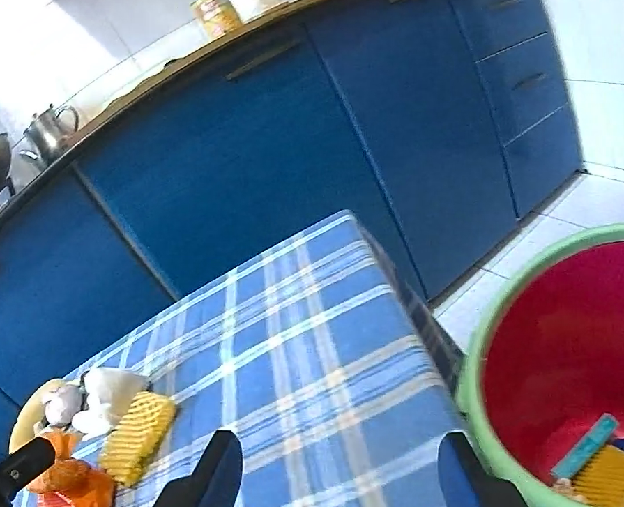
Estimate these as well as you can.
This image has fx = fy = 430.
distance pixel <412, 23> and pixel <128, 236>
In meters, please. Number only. 0.711
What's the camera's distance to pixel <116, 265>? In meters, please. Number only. 0.689
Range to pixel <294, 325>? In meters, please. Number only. 0.350
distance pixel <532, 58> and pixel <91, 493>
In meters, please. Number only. 1.308
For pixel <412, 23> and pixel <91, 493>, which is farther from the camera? pixel <412, 23>
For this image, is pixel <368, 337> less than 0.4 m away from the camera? yes
